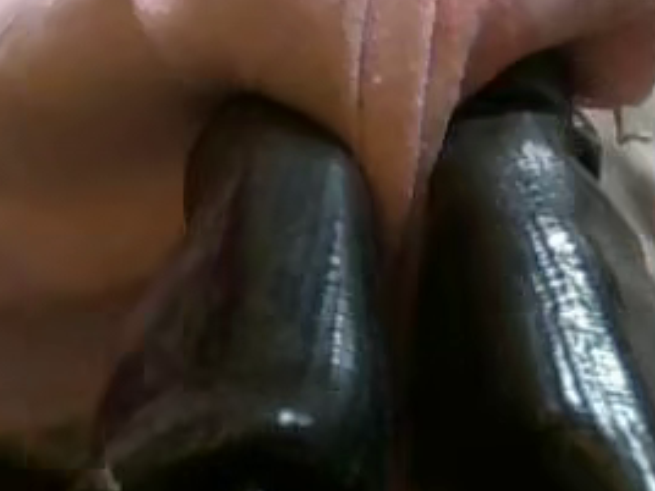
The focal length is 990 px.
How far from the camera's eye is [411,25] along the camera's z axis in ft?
0.219

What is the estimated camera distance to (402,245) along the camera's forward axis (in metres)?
0.066

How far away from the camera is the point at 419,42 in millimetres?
67

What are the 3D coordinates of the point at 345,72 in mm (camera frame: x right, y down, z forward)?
(1, -12, 66)

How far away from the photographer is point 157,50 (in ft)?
0.269

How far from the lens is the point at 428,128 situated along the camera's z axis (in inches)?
2.64

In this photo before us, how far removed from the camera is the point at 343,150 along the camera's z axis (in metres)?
0.064

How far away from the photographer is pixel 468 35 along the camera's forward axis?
0.227 feet

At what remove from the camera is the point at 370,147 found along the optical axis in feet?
0.217

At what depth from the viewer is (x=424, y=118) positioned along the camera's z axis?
0.067m

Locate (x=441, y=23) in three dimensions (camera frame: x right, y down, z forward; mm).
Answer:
(8, -16, 69)
